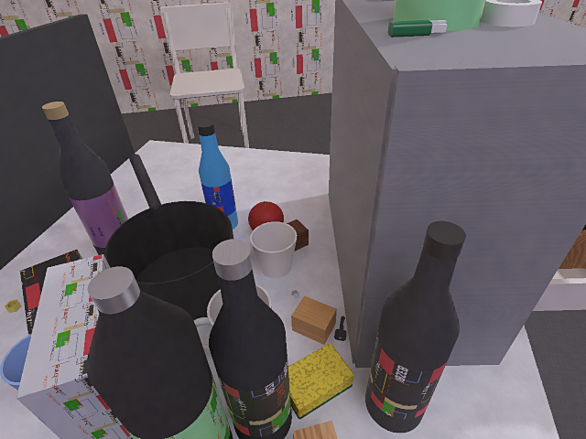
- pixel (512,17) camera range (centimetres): 36
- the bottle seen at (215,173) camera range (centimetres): 68
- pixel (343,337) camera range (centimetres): 56
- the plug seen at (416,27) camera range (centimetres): 34
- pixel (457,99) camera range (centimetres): 28
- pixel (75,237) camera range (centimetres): 77
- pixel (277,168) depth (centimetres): 97
